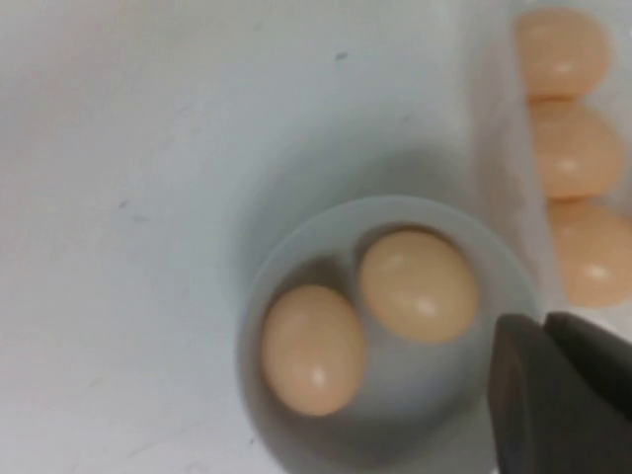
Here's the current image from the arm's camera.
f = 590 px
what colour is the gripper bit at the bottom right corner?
it's black or very dark grey.
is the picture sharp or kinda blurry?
a bit blurry
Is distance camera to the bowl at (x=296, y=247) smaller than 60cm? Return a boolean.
True
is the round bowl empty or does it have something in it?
it's not empty, there are two eggs in it.
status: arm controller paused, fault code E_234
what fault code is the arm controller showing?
the arm controller is showing fault code E_234.
